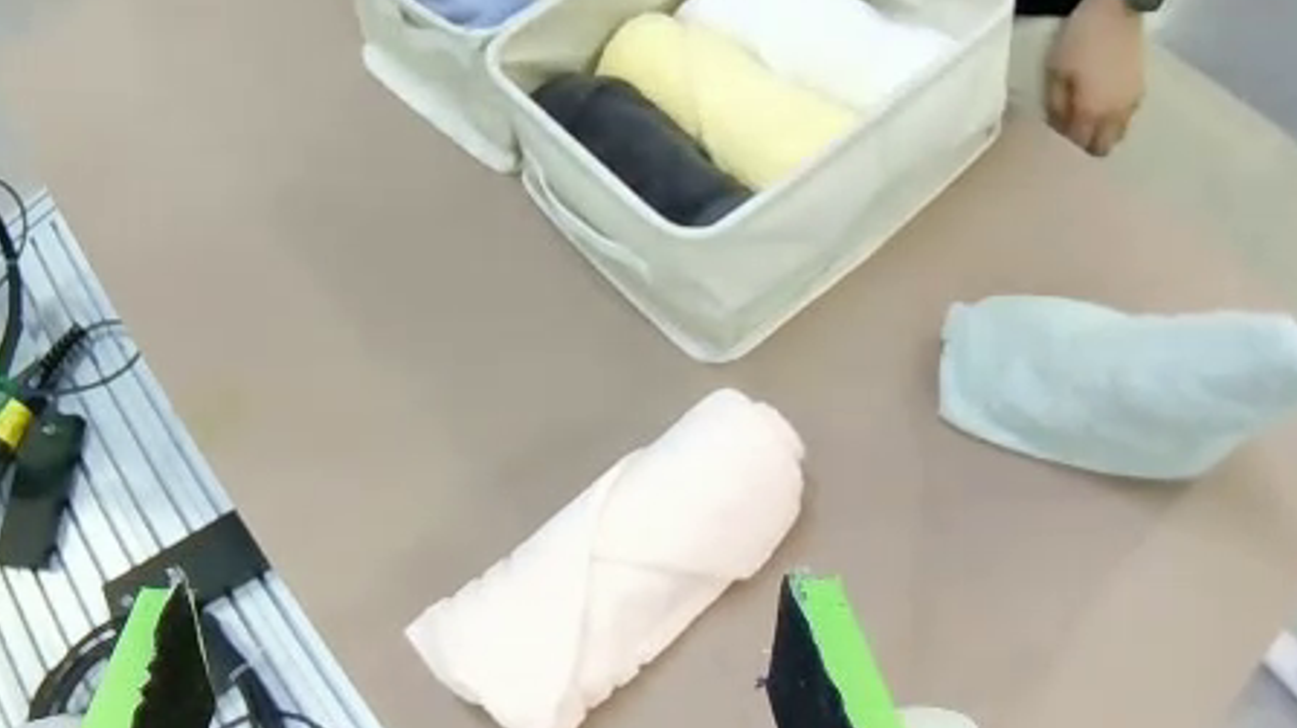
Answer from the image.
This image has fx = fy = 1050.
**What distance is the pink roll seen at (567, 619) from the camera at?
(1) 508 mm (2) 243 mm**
(1) 508 mm

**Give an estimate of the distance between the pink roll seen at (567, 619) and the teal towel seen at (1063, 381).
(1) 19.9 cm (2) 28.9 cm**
(2) 28.9 cm

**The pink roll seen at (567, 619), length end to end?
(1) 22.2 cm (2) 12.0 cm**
(1) 22.2 cm

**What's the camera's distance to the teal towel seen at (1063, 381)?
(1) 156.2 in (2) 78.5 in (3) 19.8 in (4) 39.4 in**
(3) 19.8 in

